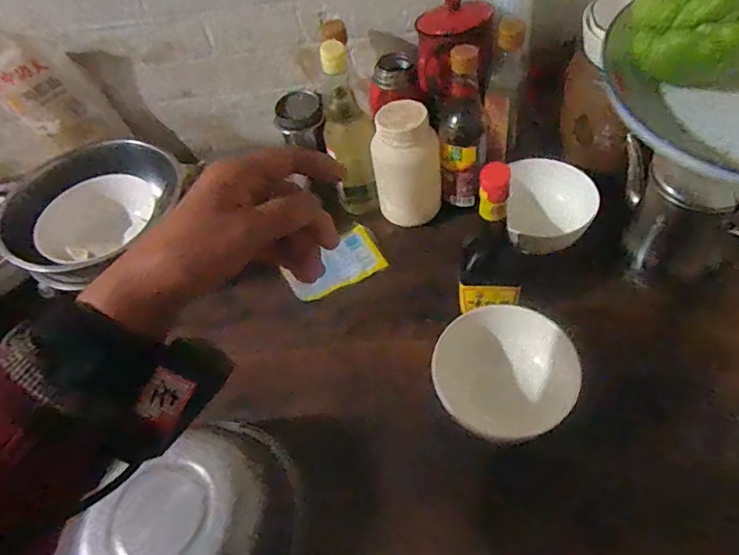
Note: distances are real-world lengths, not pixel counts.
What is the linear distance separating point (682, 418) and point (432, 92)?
17.77 inches

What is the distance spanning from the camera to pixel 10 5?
585 millimetres

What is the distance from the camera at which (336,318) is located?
0.643 m

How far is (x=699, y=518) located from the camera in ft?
1.560

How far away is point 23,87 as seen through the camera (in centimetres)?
64.7

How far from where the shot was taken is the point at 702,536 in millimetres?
468

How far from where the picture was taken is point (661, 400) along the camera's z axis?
1.718 ft

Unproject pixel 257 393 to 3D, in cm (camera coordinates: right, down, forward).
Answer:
(-12.5, 12.9, 59.9)

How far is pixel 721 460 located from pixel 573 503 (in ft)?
0.485

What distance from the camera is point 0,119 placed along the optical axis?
743mm

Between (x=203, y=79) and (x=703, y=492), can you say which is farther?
(x=203, y=79)

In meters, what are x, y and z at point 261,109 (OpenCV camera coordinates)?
(-0.155, -0.245, 0.743)

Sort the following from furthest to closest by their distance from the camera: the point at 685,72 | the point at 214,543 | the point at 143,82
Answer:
the point at 143,82, the point at 214,543, the point at 685,72

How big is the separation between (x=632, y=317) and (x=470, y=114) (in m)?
0.298

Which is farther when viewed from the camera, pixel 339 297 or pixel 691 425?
pixel 339 297

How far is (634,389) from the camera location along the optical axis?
0.532 m

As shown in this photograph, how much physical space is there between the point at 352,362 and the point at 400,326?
7.0cm

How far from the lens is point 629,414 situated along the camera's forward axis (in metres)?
0.526

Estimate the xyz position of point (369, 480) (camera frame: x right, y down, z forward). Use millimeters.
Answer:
(2, 200, 527)

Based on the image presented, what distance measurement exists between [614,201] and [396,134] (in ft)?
0.903

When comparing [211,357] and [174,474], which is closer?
[211,357]

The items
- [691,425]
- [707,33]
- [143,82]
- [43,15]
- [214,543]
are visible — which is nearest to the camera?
[707,33]

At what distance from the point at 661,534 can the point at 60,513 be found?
489 millimetres
